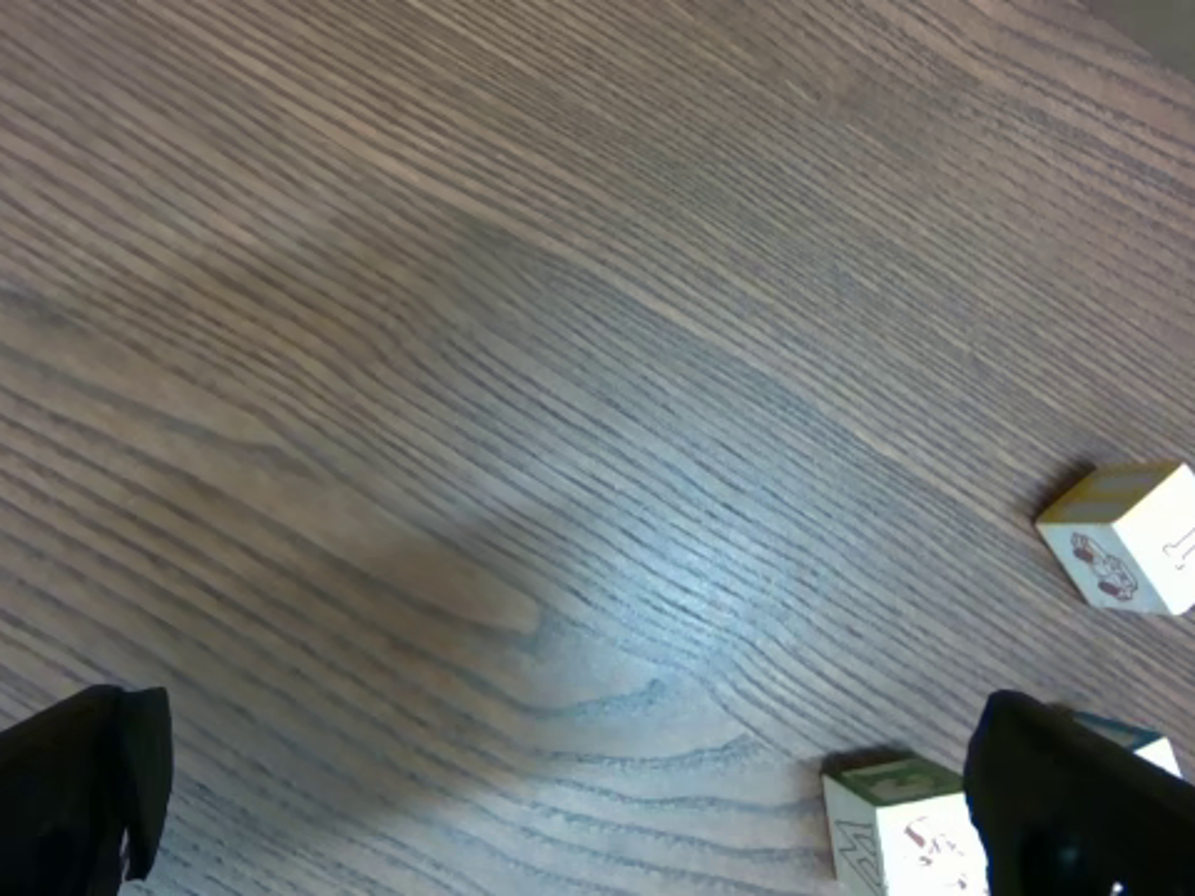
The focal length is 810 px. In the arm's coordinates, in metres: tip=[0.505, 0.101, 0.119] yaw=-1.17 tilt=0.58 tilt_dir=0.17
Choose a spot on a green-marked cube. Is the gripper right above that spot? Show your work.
Green-marked cube: at (904, 822)
Spot straight below the gripper: (465, 625)
Gap right in the picture ≈ 0.107 m
Gap up in the picture ≈ -0.045 m
Picture right, in the arm's axes = (cos(yaw), sin(yaw)) = (cos(-1.17), sin(-1.17)) = (0.390, -0.921)
Picture up, in the arm's axes = (-sin(yaw), cos(yaw)) = (0.921, 0.390)
Move = gap right * picture right + gap up * picture up = 0.107 * (0.390, -0.921) + (-0.045) * (0.921, 0.390) = (0.000, -0.116) m
Target = tip + move = (0.505, 0.101) + (0.000, -0.116) = (0.505, -0.015) m
Distance to move = sqrt(0.000^2 + (-0.116)^2) = 0.116 m
Lined up (within 0.02 m)? 0.116 >= 0.02, so no
